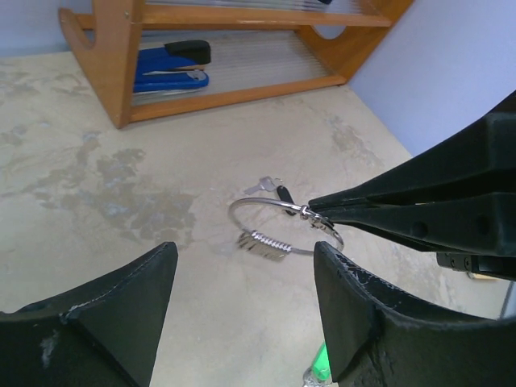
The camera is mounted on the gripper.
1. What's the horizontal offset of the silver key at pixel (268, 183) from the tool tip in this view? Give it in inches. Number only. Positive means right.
0.7
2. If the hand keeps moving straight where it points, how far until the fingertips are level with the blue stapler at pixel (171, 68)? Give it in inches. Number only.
13.4
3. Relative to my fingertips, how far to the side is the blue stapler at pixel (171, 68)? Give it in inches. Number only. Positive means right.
-4.5
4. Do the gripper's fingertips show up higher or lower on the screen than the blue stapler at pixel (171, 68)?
lower
